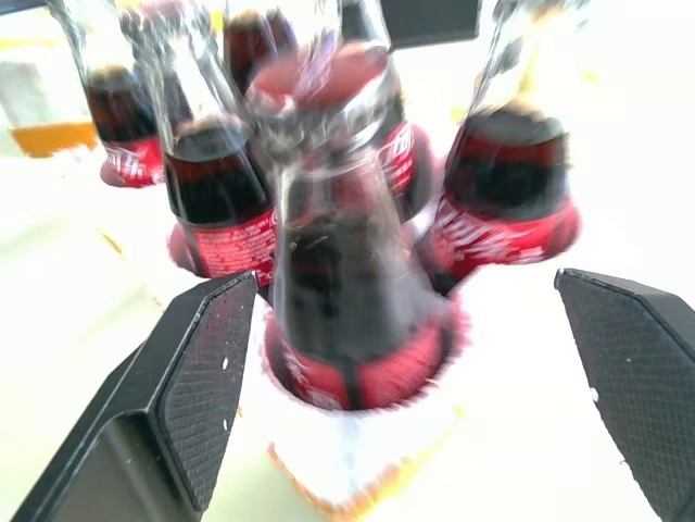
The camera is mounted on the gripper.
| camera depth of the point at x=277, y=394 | 12.0 centimeters |
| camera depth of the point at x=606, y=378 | 8.3 centimeters |
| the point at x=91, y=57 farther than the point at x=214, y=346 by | 11.9 centimeters |
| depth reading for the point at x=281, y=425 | 11.5 centimeters |
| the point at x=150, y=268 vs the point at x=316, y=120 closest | the point at x=316, y=120 |
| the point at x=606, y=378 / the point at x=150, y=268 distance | 15.5 centimeters |
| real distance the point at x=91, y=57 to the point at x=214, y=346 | 18.5 centimeters |
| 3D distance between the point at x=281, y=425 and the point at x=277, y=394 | 0.9 centimeters |
